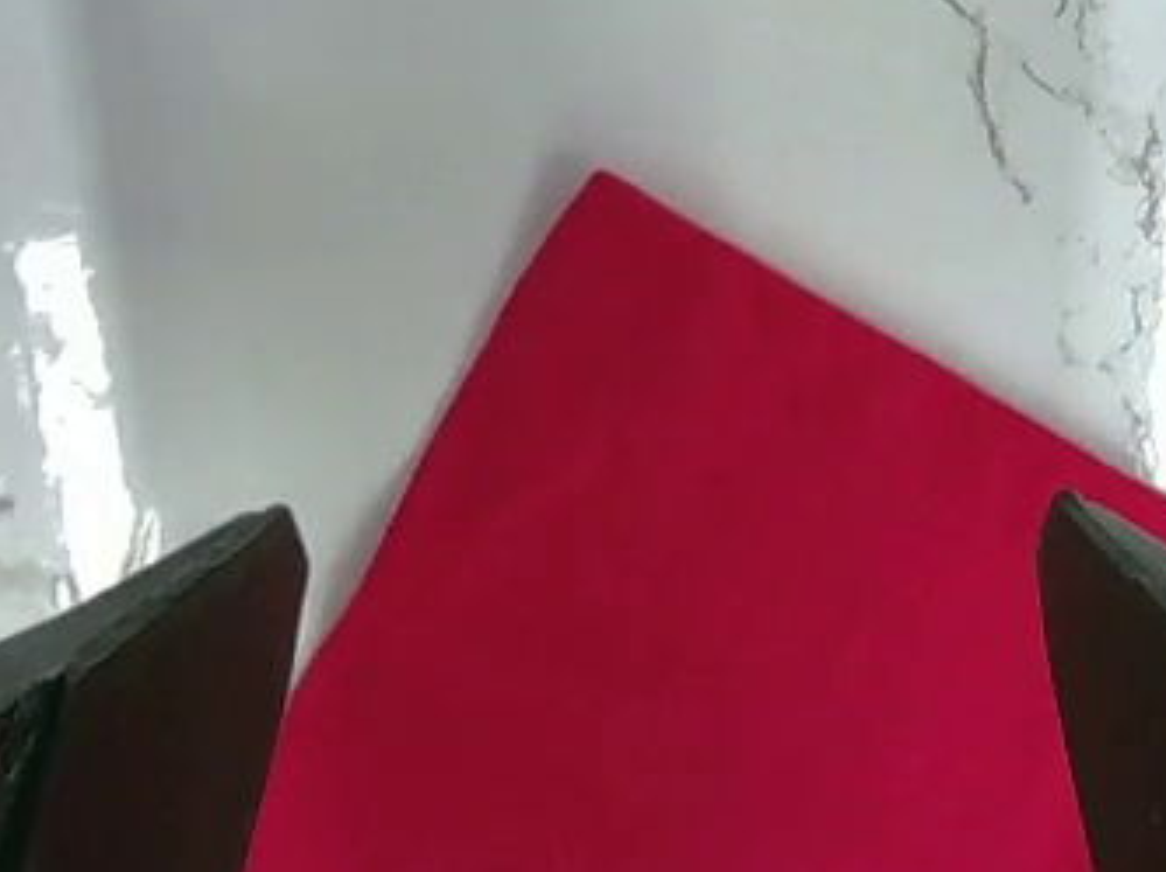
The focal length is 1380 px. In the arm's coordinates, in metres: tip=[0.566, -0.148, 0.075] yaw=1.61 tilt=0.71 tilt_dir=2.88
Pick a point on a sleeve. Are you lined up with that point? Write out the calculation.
Sleeve: pixel (765, 709)
Where the gripper would land if lowered vertically: (574, 410)
Offset right in the image ≈ 0.030 m
Offset up in the image ≈ -0.052 m
Image right, in the arm's axes = (cos(yaw), sin(yaw)) = (cos(1.61), sin(1.61)) = (-0.039, 0.999)
Image up, in the arm's axes = (-sin(yaw), cos(yaw)) = (-0.999, -0.039)
Move = offset right × image right + offset up × image up = 0.030 × (-0.039, 0.999) + (-0.052) × (-0.999, -0.039) = (0.051, 0.032) m
Goal = tip + move = (0.566, -0.148) + (0.051, 0.032) = (0.617, -0.116) m
Length of the move = √(0.051² + 0.032²) = 0.060 m
Lined up (within 0.02 m)? 0.060 ≥ 0.02, so no
